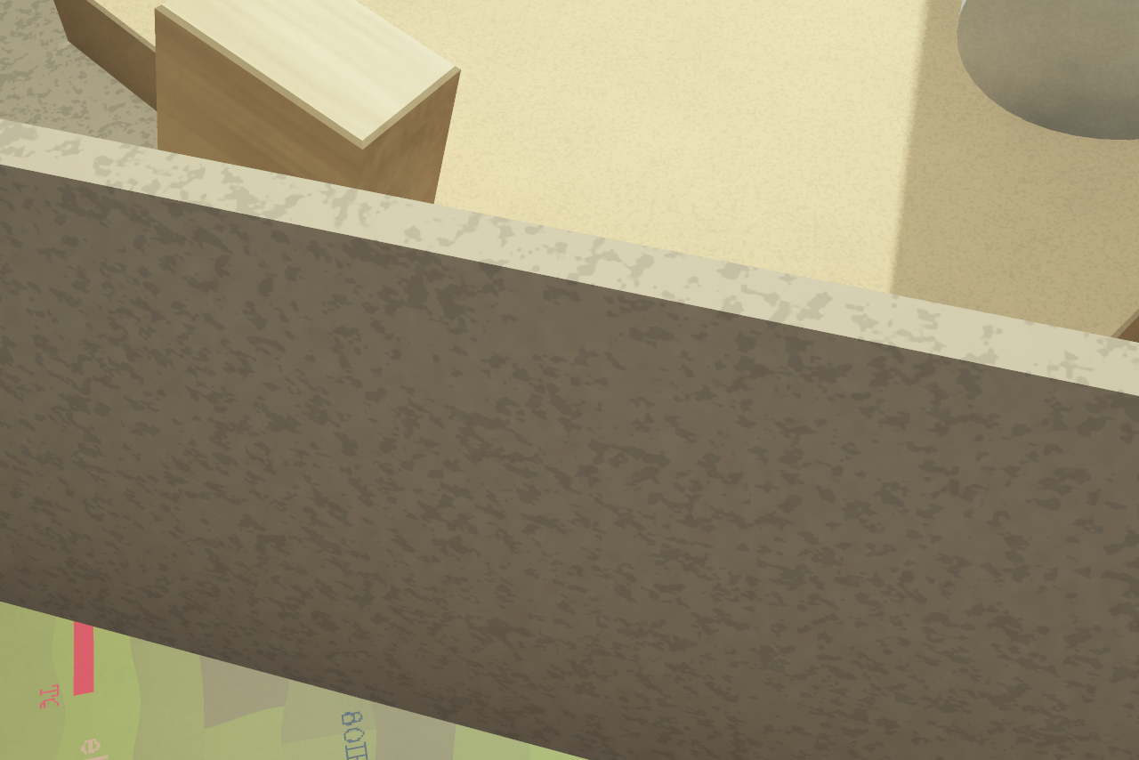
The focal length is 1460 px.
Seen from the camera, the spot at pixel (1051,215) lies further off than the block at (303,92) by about 4.6 cm.
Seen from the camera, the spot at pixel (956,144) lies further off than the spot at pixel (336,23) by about 4.8 cm.
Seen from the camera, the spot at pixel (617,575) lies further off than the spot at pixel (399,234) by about 3.9 cm.
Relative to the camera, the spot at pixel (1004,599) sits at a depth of 17.5 cm.
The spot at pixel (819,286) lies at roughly 15.2 cm from the camera.
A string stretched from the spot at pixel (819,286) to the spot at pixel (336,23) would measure 13.0 cm.
